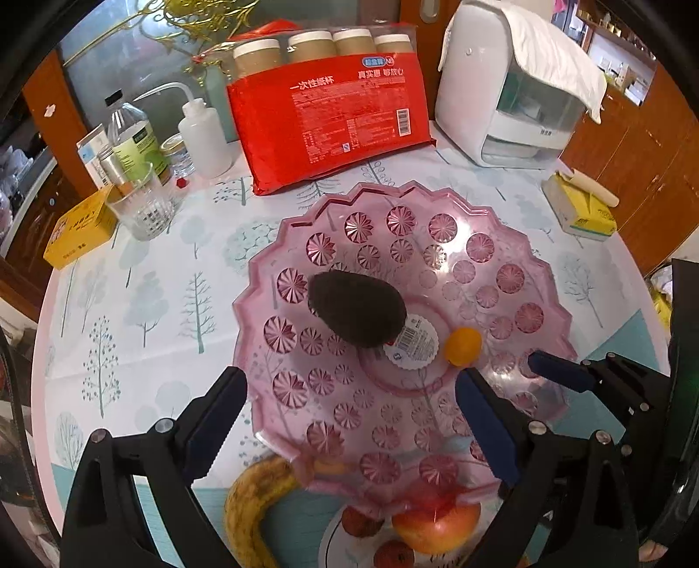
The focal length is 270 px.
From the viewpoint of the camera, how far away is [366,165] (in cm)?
35.6

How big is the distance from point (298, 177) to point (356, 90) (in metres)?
0.135

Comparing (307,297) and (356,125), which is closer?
(307,297)

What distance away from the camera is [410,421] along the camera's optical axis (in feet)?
0.639

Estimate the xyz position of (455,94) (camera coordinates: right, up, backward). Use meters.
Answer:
(0.172, 0.320, -0.313)

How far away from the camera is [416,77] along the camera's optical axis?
280mm

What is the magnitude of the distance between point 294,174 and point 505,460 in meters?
0.329

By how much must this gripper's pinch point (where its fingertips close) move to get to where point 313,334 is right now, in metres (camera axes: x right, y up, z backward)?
(-0.028, 0.003, -0.087)

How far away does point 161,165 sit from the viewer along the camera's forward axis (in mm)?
323

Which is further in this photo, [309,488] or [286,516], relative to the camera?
[286,516]

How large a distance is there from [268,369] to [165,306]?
0.172m

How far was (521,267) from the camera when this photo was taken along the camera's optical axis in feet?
0.714

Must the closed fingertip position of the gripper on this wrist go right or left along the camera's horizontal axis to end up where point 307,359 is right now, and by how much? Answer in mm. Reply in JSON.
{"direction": "left", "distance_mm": 31}

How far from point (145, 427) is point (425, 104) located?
549 mm

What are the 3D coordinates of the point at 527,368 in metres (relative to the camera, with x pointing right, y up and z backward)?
(0.154, -0.063, -0.188)

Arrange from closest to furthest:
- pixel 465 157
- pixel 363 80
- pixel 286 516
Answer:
pixel 286 516 → pixel 363 80 → pixel 465 157

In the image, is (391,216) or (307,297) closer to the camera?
(307,297)

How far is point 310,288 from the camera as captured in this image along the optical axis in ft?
0.651

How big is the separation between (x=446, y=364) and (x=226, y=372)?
193mm

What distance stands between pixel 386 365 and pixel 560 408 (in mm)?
156

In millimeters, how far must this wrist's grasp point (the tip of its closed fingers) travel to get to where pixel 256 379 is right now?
69

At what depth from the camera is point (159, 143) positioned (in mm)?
309

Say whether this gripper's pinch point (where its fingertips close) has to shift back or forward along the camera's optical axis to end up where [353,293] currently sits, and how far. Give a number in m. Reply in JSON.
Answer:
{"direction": "forward", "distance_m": 0.055}

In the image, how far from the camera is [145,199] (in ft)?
0.833

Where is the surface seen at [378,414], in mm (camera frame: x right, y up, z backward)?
(24, -94, -198)

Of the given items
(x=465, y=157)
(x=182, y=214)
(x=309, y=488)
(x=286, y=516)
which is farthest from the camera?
(x=465, y=157)

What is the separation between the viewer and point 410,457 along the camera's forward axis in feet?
0.538
